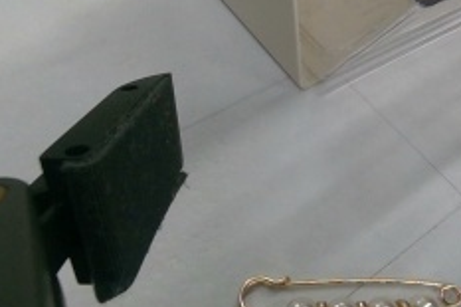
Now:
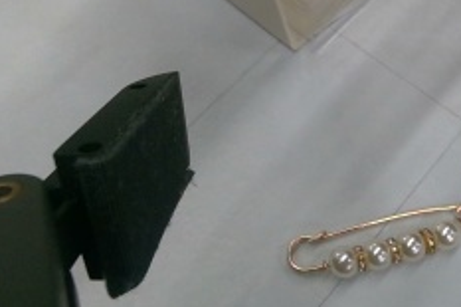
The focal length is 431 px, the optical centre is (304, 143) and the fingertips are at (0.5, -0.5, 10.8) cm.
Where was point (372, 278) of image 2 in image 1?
out of view
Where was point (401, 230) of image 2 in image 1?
[375, 296]
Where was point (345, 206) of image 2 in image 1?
[318, 257]
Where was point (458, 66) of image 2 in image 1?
out of view
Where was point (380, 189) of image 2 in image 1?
[362, 246]
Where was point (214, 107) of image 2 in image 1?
[205, 123]
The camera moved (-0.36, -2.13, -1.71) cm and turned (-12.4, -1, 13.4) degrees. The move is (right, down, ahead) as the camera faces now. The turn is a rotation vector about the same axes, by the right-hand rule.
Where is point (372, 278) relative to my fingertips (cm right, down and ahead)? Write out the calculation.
Same point in image 1: out of view, so can't triangulate
Depth ≈ 16.2 cm
Right of the camera = (x − centre x) × depth ÷ focal length = (372 − 304) × 16.2 ÷ 431 = 2.6 cm
Down from the camera = (y − centre y) × depth ÷ focal length = (278 − 143) × 16.2 ÷ 431 = 5.1 cm
From the fingertips = (right, down, depth) − fingertips = (2.6, 5.1, 16.2) − (0.5, -0.5, 10.8) = (2.1, 5.6, 5.4) cm
Would closing now pinch that exact spot? no
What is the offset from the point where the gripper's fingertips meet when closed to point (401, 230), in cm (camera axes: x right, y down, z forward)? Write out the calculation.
Same point in image 1: (375, 296)
Lens distortion: small
With the camera's turn undone = (375, 296) rotated by (12.4, 1, -13.4) degrees = (401, 178)
Shift in y = 178 − 230 = -52 px
Pixels from centre = 178 − 143 = 35 px
Depth = (focal length × move down − pixels from centre × move ahead) ÷ shift = (431 × (-2.13) − 35 × (-1.71)) ÷ (-52) = (-918.03 − (-59.85)) ÷ (-52) = -858.18 ÷ (-52) = 16.5 cm
Right of the camera = (x − centre x) × depth ÷ focal length = (401 − 304) × 16.5 ÷ 431 = 3.7 cm
Down from the camera = (y − centre y) × depth ÷ focal length = (230 − 143) × 16.5 ÷ 431 = 3.3 cm
From the fingertips = (right, down, depth) − fingertips = (3.7, 3.3, 16.5) − (0.5, -0.5, 10.8) = (3.2, 3.8, 5.7) cm
Would closing now pinch that exact spot? no
